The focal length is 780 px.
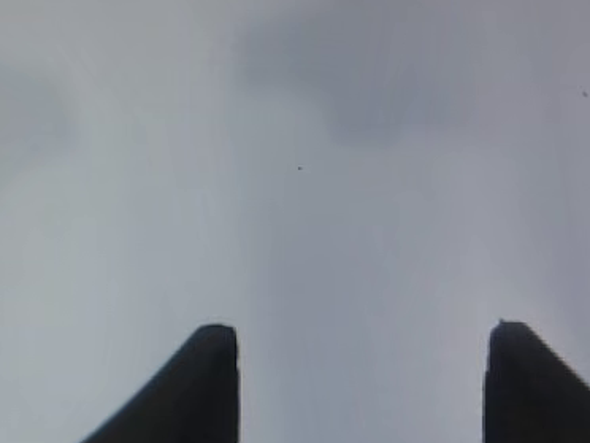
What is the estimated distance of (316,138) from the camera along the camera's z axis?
275 mm

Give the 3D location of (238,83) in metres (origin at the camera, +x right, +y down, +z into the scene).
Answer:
(-0.020, -0.048, 0.270)

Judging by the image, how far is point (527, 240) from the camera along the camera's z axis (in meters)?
0.291

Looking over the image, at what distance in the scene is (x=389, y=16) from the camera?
27.7 centimetres

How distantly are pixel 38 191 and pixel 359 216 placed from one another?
0.355 feet

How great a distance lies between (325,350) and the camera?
0.281 m

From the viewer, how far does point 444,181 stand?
0.284 m

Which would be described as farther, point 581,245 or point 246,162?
point 581,245

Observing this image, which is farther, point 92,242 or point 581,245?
point 581,245

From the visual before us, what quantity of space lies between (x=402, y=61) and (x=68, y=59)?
0.376 feet

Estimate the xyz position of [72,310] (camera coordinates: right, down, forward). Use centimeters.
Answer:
(-7.3, 2.9, 26.6)

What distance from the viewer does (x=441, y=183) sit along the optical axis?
284 mm

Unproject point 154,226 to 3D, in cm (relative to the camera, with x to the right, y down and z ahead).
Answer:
(-4.7, 0.1, 26.9)

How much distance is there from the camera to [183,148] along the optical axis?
0.881 ft

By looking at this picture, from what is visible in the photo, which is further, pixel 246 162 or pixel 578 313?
pixel 578 313

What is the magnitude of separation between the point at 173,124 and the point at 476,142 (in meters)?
0.110

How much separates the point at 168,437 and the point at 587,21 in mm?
258

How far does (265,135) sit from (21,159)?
0.080 m

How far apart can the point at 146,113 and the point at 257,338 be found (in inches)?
3.40

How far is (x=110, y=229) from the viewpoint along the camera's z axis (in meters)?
0.266

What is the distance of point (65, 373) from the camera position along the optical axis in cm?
26.7
